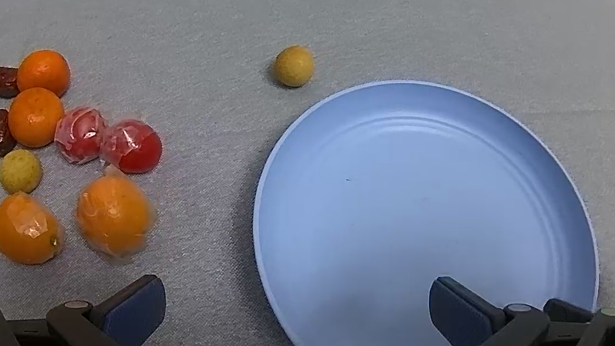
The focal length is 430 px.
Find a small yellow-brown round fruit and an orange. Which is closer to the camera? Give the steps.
Small yellow-brown round fruit: at (294, 64), depth ~ 27.5 cm
Orange: at (36, 111), depth ~ 21.9 cm
Compare the depths: 21.9 < 27.5
Answer: orange
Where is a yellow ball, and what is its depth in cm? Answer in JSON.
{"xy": [20, 170], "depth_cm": 21.0}
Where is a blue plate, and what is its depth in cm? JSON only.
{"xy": [393, 186], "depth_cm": 24.3}
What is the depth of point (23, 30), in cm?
29.0
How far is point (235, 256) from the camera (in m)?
0.216
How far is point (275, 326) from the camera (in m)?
0.199
